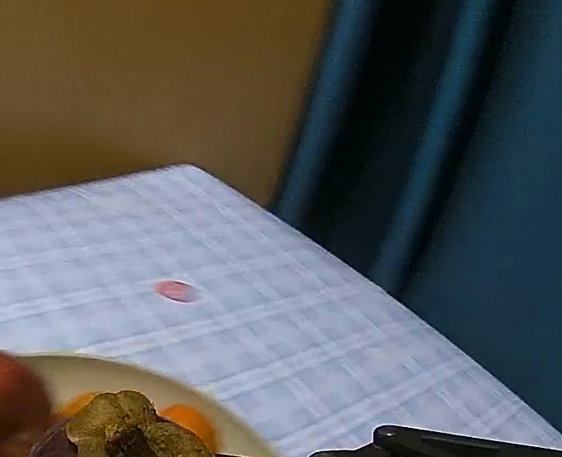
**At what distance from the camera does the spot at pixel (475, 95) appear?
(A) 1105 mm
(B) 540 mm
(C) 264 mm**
B

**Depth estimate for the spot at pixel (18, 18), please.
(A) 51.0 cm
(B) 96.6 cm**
A

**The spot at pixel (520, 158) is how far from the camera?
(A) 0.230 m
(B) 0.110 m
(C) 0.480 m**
C

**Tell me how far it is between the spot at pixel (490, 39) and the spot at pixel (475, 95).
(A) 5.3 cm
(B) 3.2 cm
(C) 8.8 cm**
A

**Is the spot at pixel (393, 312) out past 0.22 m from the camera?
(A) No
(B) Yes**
B

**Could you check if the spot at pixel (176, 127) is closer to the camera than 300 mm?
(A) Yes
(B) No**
B

